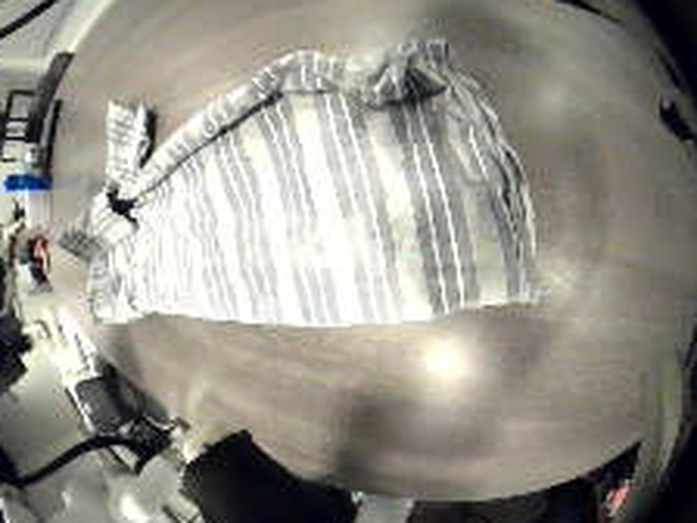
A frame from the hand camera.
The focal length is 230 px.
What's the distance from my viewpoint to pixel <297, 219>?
0.213m

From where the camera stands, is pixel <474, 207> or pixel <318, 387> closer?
pixel <474, 207>

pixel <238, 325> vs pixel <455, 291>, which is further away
pixel <238, 325>

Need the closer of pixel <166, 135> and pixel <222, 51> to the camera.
pixel <222, 51>

